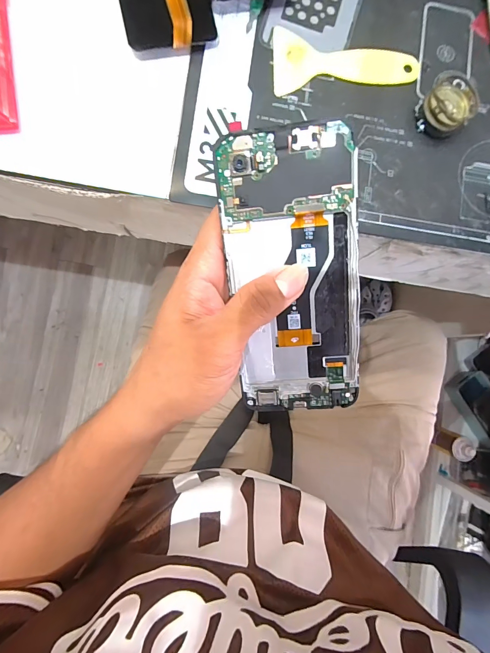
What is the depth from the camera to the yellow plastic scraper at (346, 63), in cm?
27.8
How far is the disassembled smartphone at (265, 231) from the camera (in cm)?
19.2
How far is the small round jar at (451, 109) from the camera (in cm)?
27.2
